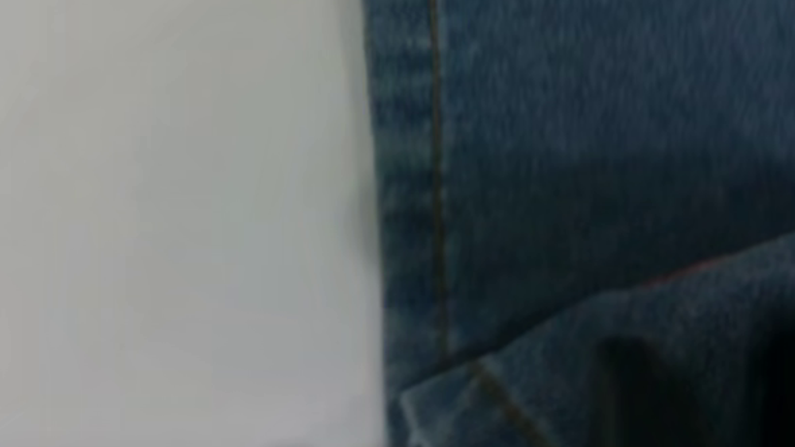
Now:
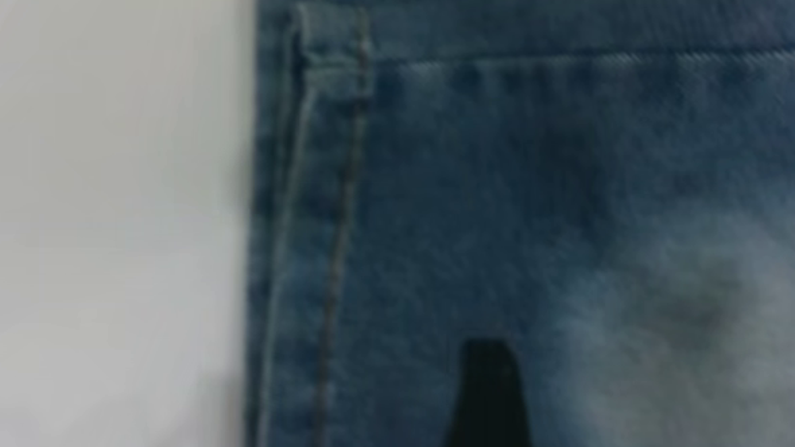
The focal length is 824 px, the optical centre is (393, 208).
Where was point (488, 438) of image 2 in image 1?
on the gripper
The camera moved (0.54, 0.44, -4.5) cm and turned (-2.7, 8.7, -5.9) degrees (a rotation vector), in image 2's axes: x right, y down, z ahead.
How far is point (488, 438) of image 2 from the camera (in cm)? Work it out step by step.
In image 1: it moves with the camera, so can't triangulate
Estimated depth ≈ 9.8 cm
